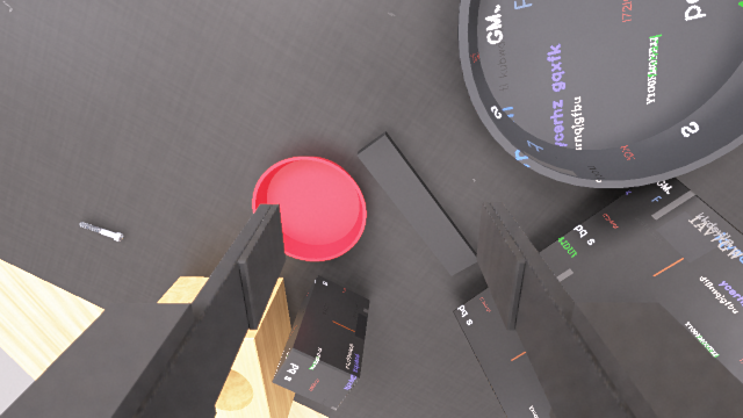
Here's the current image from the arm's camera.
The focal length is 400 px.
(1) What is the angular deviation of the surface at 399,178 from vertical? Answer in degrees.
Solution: 90 deg
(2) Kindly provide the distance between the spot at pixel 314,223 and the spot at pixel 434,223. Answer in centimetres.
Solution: 6 centimetres
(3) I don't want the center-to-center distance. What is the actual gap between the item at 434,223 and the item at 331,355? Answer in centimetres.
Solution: 5 centimetres
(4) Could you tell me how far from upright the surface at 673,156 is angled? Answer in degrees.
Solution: 12 deg
